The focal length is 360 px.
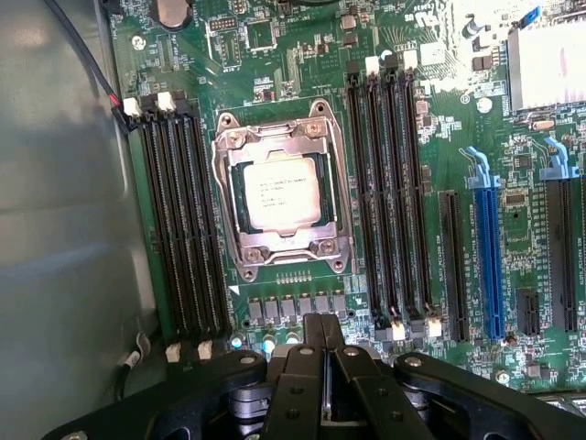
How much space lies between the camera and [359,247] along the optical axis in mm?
219

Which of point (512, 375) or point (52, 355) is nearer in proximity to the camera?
point (52, 355)

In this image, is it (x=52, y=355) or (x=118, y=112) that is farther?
(x=118, y=112)

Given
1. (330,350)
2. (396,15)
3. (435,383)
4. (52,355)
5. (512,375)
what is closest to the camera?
(435,383)

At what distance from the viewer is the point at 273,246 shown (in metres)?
0.216

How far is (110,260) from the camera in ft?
0.648

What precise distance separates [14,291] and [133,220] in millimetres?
93

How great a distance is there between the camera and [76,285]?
16.9cm

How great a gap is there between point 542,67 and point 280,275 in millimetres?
185

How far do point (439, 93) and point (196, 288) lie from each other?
0.186 metres

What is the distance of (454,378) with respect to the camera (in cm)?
9.2

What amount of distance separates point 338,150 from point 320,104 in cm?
2.9

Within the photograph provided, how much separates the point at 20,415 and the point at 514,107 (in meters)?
0.272

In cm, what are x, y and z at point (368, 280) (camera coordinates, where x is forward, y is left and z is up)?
(21.7, -4.6, -3.4)

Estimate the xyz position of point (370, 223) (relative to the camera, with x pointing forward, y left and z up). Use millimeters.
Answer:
(213, -46, 1)

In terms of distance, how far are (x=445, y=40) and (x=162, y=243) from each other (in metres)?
0.205

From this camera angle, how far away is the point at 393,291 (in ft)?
0.706

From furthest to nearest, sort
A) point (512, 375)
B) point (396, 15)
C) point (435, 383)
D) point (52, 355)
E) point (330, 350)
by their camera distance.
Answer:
point (512, 375) → point (396, 15) → point (52, 355) → point (330, 350) → point (435, 383)

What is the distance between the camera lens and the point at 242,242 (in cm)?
21.7

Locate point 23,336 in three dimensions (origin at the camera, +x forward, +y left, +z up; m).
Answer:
(0.137, 0.103, -0.043)

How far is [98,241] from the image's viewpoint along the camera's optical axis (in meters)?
0.188

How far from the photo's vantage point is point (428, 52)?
0.203 metres

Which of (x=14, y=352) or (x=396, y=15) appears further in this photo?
(x=396, y=15)
